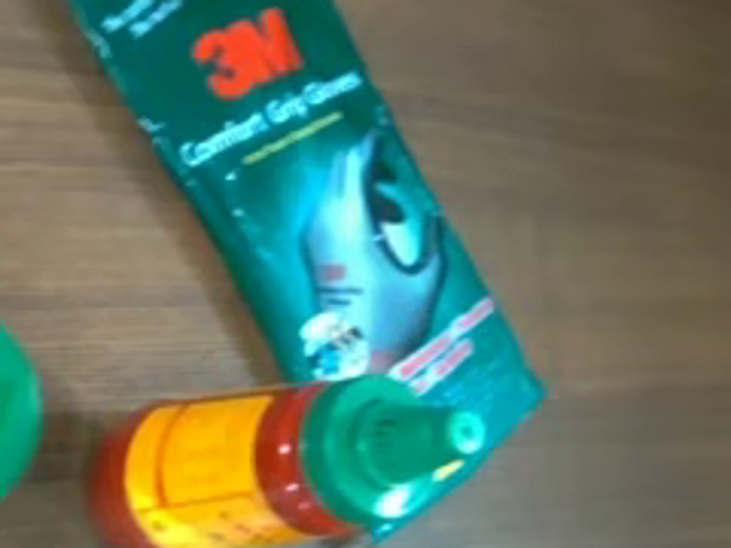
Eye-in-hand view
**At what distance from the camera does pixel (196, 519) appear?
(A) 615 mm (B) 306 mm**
(B) 306 mm

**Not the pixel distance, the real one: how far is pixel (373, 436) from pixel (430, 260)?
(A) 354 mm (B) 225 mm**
(B) 225 mm

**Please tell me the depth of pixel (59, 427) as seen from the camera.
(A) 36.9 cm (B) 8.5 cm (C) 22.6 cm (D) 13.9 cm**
(A) 36.9 cm

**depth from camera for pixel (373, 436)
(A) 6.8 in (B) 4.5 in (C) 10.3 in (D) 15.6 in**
(C) 10.3 in

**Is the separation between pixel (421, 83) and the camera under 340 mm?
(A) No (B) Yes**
(A) No

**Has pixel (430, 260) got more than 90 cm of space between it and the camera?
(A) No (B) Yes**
(A) No

